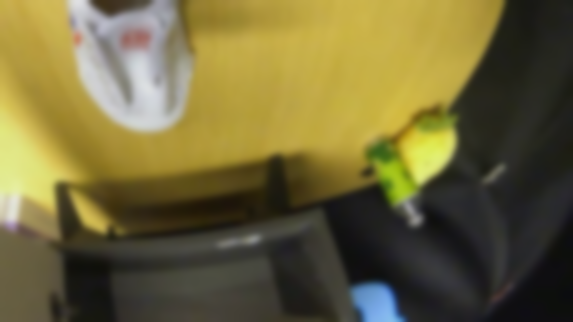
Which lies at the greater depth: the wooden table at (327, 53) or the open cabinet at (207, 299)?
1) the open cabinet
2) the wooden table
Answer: 1)
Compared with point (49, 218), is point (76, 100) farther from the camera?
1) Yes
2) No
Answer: 2)
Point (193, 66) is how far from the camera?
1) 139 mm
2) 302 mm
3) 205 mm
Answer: 3)
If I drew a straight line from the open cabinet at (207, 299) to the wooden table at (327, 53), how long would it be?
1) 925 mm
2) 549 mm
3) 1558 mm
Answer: 2)
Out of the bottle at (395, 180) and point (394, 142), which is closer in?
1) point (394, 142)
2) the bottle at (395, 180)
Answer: 2)
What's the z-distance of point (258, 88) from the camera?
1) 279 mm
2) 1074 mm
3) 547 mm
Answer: 1)
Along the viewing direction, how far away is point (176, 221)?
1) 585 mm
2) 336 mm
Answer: 1)
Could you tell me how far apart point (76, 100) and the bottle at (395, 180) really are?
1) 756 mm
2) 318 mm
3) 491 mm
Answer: 3)
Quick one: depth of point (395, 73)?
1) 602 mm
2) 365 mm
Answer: 2)
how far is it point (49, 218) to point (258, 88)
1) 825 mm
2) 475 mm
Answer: 2)
